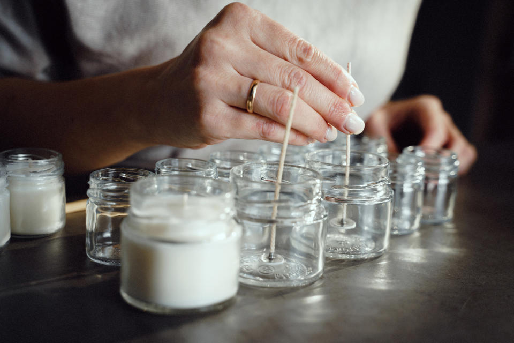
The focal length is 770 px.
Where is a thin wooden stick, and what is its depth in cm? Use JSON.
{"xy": [280, 174], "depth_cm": 43.3}
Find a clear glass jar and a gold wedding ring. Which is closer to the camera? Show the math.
Clear glass jar: pixel (180, 245), depth ~ 38.5 cm
Gold wedding ring: pixel (251, 96), depth ~ 45.4 cm
Compare the depths: 38.5 < 45.4
Answer: clear glass jar
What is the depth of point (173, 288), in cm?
39.1
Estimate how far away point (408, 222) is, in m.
0.564
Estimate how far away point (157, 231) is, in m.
0.388
